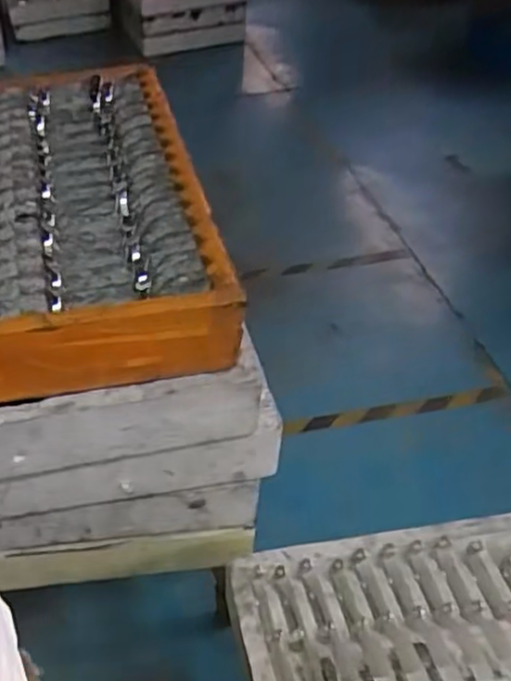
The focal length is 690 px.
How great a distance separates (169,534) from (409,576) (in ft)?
1.004

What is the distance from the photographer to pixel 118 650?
128.4cm

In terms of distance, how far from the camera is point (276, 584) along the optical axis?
847 mm

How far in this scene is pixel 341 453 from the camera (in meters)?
1.856

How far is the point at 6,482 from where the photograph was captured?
2.287 feet

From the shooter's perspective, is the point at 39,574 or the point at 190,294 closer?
the point at 190,294

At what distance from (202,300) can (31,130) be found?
44.4 centimetres

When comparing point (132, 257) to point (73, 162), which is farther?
point (73, 162)

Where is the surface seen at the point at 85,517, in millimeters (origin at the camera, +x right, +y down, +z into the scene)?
(-207, 214, 794)

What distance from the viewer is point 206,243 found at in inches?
28.24

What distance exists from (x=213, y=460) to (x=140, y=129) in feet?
1.407

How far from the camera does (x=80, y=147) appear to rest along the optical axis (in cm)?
92.3

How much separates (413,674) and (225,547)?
269 mm

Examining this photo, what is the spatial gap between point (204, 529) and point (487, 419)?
52.10 inches

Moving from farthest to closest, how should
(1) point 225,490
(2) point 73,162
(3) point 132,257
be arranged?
(2) point 73,162 → (1) point 225,490 → (3) point 132,257

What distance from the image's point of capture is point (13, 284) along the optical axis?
0.649 m

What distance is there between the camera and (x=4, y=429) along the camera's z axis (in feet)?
2.050

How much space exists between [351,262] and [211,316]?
1.944 metres

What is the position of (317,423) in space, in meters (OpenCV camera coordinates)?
(0.156, 0.230, 1.878)

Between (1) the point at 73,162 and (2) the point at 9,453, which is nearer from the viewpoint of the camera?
(2) the point at 9,453

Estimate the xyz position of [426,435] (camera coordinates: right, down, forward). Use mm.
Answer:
(450, 270, 1949)

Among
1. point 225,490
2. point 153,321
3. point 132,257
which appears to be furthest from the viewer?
point 225,490

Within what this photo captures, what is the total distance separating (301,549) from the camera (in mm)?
856
